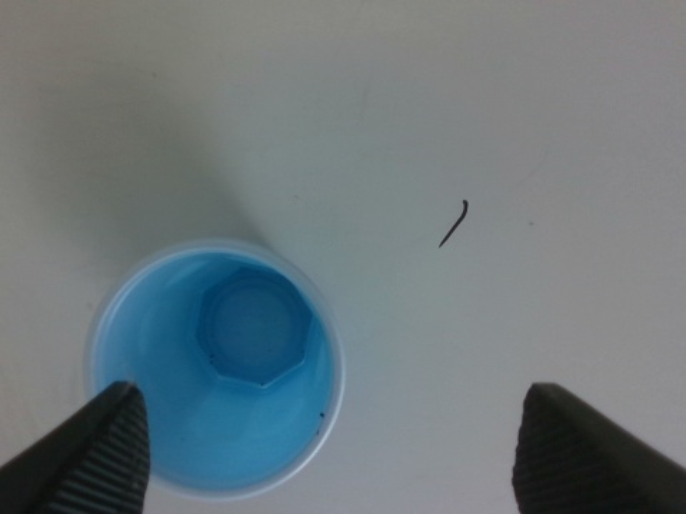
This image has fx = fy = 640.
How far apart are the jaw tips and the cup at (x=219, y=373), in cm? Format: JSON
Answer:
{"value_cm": 13.5}
